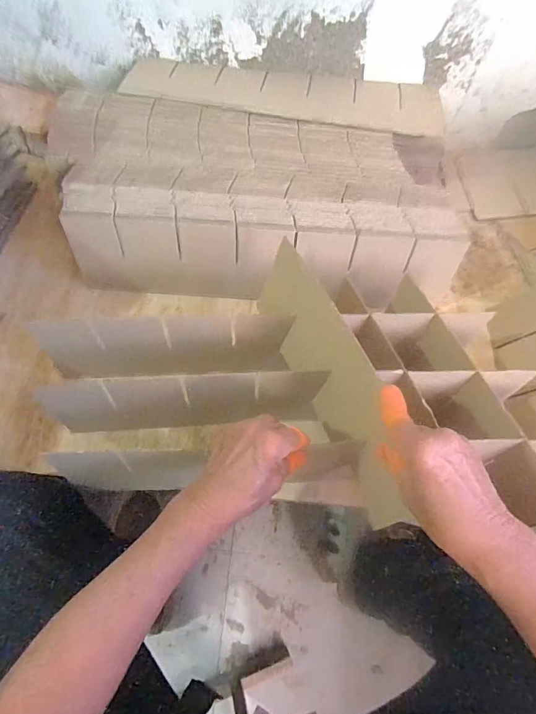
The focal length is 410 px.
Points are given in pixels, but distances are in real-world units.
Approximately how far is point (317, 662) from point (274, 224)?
0.74 meters

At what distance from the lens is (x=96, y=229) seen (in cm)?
56.1

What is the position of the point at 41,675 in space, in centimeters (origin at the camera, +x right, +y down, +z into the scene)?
(-15.0, 21.0, 26.8)

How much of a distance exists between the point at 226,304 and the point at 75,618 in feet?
1.50

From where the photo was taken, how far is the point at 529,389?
0.55m

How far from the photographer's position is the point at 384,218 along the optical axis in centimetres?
57.2

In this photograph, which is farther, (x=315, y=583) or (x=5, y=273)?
(x=315, y=583)

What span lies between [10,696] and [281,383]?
33.0cm

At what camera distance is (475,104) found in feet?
2.49

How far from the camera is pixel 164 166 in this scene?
0.60m

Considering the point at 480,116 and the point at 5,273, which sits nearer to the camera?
the point at 5,273

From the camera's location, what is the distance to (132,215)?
548mm

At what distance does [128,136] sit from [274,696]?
0.93 m

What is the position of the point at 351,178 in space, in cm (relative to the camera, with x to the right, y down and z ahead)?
(12.5, -26.8, 61.0)

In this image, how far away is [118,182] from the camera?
58.2 cm

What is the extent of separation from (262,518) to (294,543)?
7.8 cm

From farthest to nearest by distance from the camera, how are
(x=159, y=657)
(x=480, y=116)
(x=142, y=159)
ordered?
(x=480, y=116), (x=159, y=657), (x=142, y=159)

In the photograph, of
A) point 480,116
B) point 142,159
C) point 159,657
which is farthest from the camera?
point 480,116

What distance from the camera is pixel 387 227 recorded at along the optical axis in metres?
0.56

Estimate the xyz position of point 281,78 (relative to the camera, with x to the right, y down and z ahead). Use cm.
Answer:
(2.5, -50.2, 73.1)

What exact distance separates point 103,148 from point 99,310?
0.25 m

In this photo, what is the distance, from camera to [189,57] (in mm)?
740
